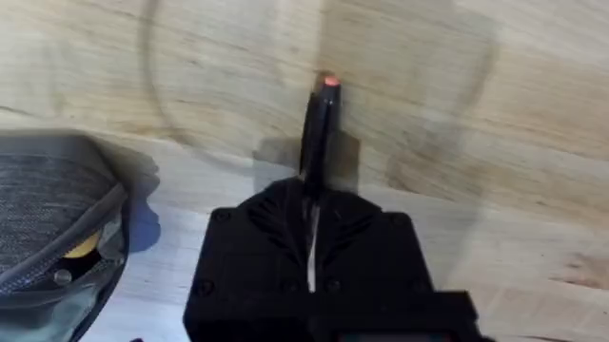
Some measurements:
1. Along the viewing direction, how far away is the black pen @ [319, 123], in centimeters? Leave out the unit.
18.7
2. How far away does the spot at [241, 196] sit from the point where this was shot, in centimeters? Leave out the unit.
21.0
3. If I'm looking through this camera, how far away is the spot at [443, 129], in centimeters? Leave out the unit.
18.8
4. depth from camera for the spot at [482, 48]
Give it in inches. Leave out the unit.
6.6
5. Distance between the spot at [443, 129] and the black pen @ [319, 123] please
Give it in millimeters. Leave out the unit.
67
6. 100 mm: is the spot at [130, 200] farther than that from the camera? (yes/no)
Yes
